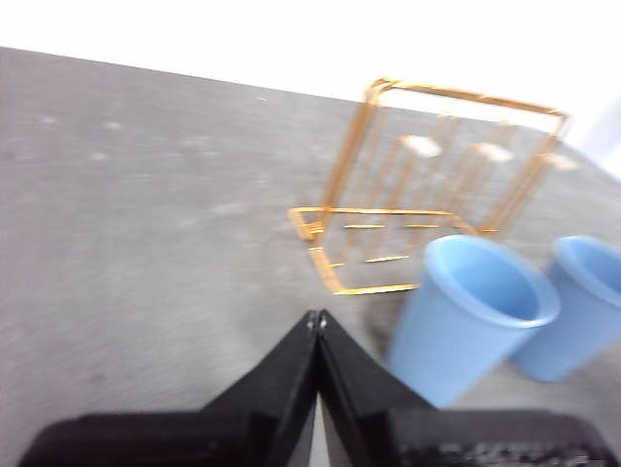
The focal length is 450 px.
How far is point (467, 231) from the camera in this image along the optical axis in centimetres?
56.3

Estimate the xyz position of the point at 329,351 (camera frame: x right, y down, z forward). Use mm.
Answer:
(4, 27, 101)

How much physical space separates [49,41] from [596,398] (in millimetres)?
745

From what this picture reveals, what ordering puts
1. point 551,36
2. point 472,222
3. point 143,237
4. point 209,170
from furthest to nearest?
point 551,36
point 472,222
point 209,170
point 143,237

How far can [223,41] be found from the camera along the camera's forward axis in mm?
680

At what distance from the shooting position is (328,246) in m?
0.448

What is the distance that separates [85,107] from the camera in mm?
521

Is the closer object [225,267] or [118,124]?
[225,267]

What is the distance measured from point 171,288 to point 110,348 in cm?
6.6

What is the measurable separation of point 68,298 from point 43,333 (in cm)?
3.1

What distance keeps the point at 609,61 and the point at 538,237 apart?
67.7 cm

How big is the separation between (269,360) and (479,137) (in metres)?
0.887

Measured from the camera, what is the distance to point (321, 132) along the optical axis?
669 millimetres

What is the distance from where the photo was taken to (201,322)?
0.327 m

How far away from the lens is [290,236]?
44.3 centimetres

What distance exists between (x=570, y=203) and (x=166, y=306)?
68.6 centimetres

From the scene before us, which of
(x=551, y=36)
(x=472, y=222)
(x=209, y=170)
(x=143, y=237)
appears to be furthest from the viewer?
(x=551, y=36)

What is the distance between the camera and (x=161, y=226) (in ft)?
1.300

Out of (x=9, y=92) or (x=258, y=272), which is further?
(x=9, y=92)

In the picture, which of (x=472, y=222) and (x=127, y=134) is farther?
(x=472, y=222)

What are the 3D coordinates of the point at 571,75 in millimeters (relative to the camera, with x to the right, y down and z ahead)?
(583, -353, 999)

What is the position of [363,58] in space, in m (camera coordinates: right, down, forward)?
(0.092, -0.305, 0.784)

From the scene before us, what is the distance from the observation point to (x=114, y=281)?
0.332 metres
